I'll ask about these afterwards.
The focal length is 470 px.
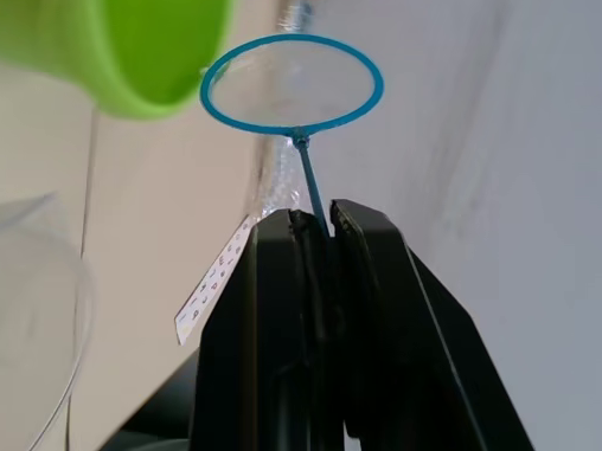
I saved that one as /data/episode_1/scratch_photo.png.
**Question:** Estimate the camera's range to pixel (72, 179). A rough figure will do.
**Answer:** 12 in

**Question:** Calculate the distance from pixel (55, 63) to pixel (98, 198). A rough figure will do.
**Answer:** 7 in

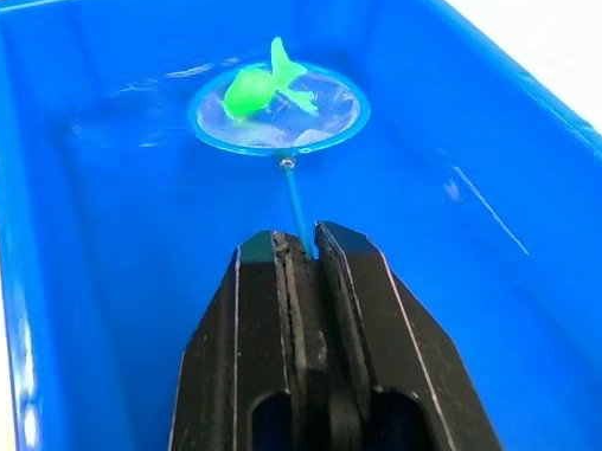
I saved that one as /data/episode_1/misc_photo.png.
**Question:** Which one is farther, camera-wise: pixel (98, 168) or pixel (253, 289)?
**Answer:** pixel (98, 168)

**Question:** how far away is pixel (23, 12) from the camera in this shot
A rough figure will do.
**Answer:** 8 in

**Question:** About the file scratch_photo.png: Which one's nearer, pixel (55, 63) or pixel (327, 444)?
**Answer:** pixel (327, 444)

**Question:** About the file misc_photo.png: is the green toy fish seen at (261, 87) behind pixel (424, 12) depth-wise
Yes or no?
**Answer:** no

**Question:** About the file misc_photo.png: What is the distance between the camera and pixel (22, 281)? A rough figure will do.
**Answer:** 5 in

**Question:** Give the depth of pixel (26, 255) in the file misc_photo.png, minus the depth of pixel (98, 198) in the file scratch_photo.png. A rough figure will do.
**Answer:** -9 in

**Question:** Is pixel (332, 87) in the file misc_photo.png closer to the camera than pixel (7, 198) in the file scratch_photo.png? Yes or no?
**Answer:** yes

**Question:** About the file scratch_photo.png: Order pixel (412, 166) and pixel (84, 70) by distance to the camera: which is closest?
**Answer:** pixel (84, 70)

